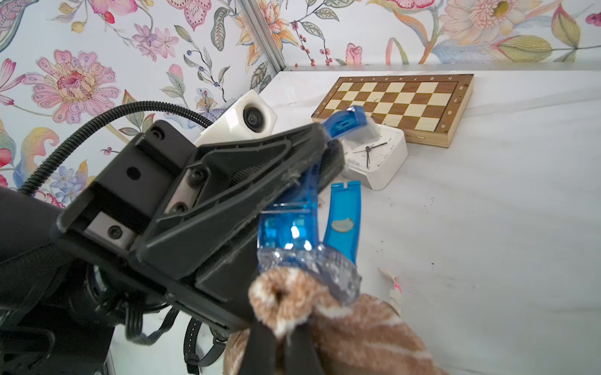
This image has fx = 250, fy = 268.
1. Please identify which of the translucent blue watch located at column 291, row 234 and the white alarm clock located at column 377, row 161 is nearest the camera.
translucent blue watch
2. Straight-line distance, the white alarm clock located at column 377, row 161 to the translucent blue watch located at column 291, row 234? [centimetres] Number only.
30.9
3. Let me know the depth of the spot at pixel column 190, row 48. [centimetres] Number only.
61.6
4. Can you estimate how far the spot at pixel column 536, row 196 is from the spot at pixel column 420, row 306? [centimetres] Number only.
17.2
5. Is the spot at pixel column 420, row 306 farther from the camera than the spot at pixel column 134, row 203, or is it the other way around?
spot at pixel column 420, row 306
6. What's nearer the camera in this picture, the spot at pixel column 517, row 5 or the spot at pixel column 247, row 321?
spot at pixel column 247, row 321
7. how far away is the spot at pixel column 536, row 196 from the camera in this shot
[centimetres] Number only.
30.4
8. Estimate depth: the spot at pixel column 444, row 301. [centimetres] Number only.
28.2
